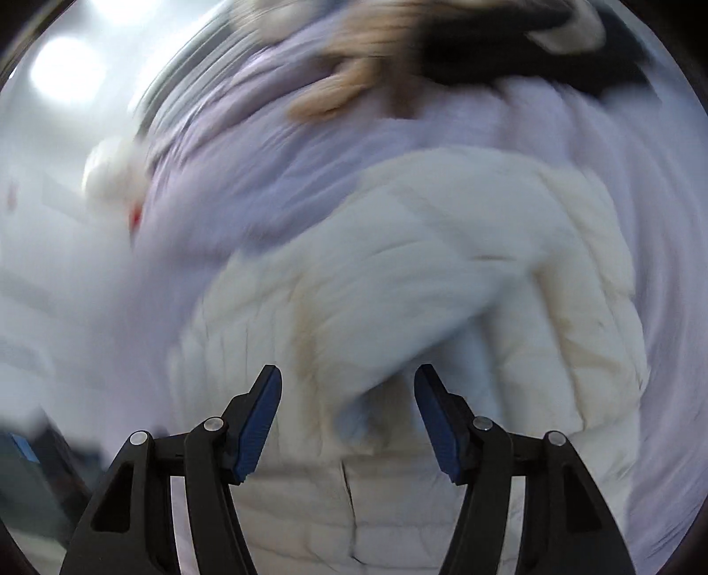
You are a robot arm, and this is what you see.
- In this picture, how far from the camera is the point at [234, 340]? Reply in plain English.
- Measured from the camera, the point at [234, 340] is 11.4 inches away.
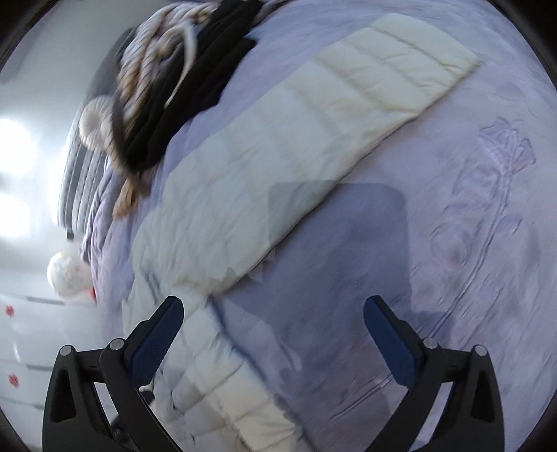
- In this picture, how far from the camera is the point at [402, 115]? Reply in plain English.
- Measured from the camera, the point at [402, 115] is 4.3 inches away.
